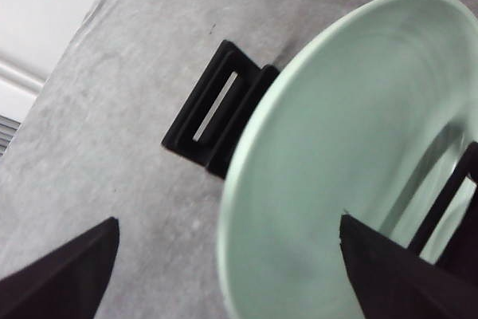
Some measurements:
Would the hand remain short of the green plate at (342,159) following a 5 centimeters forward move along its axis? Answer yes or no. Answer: Yes.
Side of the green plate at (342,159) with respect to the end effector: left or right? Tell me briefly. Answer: To line up with the green plate at (342,159), the gripper must shift right.
